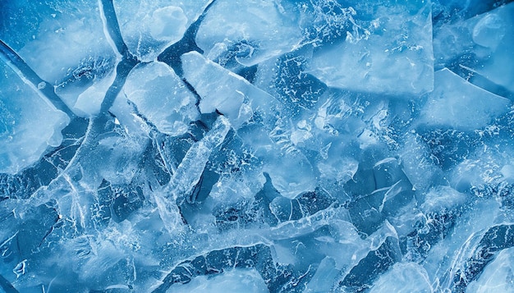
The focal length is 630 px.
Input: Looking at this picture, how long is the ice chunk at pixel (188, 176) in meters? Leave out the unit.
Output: 0.24
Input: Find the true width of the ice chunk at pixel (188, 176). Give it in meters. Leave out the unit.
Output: 0.05
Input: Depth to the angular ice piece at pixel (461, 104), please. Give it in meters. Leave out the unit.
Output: 1.26
